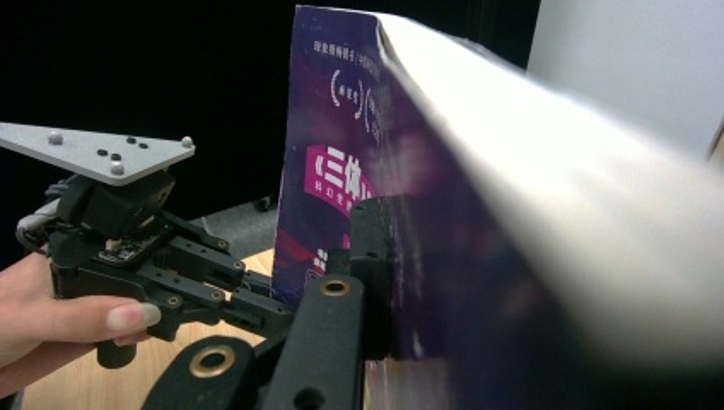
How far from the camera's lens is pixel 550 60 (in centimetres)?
147.6

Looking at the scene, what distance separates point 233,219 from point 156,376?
1318mm

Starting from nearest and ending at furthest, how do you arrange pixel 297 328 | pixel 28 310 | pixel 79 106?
pixel 297 328 → pixel 28 310 → pixel 79 106

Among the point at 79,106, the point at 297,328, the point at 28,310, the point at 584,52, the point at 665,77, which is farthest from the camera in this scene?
the point at 584,52

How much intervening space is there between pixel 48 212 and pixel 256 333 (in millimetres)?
127

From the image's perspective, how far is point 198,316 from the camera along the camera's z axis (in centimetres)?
20.0

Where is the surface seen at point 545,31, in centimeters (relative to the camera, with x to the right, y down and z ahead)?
(73.6, -69.0, 145.5)

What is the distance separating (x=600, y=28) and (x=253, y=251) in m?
1.480

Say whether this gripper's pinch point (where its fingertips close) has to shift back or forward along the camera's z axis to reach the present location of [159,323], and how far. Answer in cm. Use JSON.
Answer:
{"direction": "forward", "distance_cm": 8.8}

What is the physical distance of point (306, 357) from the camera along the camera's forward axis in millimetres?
58

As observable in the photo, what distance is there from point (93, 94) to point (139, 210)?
42.08 inches

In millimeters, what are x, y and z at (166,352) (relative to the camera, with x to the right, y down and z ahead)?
(-180, 137, 342)

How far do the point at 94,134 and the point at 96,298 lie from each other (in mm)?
85

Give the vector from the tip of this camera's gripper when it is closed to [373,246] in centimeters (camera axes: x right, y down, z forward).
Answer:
(-0.6, 0.2, -2.2)

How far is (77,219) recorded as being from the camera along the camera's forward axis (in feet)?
0.614

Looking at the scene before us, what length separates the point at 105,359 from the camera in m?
0.244

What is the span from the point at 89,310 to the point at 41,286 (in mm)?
32

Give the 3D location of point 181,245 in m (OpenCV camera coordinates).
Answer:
(-0.112, 0.025, 0.231)

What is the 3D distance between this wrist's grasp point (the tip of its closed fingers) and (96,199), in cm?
15.4

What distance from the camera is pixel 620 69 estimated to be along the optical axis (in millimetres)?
1275

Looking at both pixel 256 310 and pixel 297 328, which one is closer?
pixel 297 328

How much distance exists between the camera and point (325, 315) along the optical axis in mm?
67

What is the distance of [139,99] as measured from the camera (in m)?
1.072

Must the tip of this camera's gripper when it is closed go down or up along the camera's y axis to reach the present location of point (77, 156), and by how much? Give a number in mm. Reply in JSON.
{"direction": "up", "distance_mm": 31}

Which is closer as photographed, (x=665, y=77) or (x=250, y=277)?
(x=250, y=277)

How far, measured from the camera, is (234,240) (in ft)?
4.789
